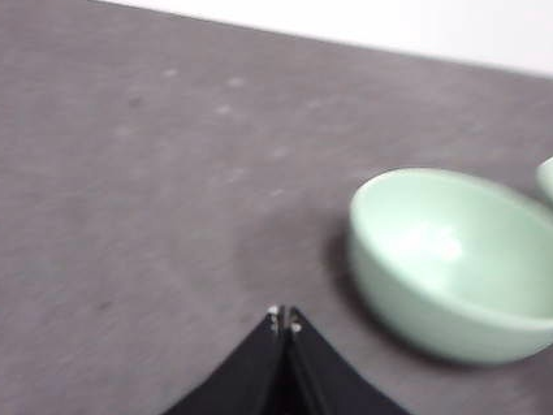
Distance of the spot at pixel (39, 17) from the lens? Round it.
25 in.

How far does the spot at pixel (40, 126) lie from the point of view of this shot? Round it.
17 in.

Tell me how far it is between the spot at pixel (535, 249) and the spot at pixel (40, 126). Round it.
14 in.

